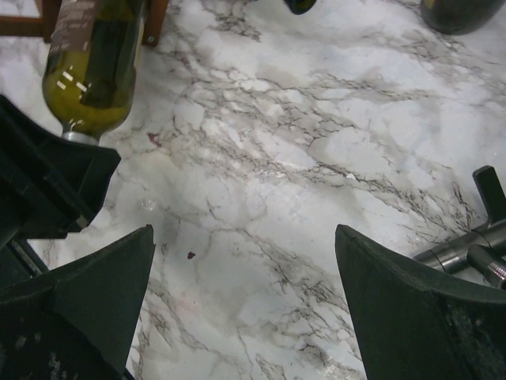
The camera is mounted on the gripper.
**Question:** Compute the depth of the wooden wine rack at <13, 25> in camera coordinates.
Options: 12 inches | 21 inches
**Answer:** 12 inches

**Question:** Compute the depth of the bottle at <88, 81> in camera coordinates.
Options: 7 inches | 10 inches
**Answer:** 10 inches

**Question:** Right or left: which way to slide the gripper toward the wooden wine rack at <13, 25>?
Options: left | right
**Answer:** left

**Question:** How much left-right adjustment before the fingers are lined up with the bottle at <88, 81>?
Options: left 5 inches | right 5 inches
**Answer:** left 5 inches

